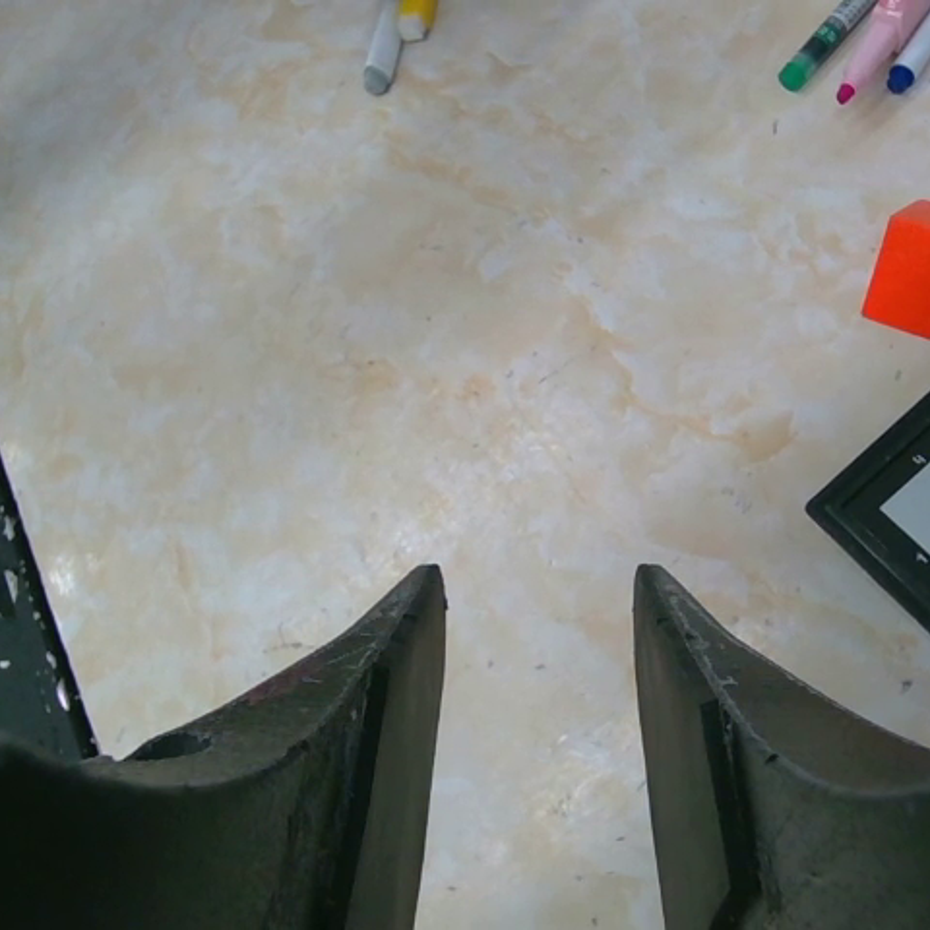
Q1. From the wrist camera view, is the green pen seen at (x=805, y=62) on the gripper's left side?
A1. Nope.

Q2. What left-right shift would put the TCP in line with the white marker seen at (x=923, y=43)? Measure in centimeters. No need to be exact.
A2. 13 cm to the right.

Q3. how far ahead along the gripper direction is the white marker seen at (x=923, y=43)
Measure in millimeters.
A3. 227 mm.

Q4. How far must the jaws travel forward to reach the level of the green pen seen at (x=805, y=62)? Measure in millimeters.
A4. 238 mm.

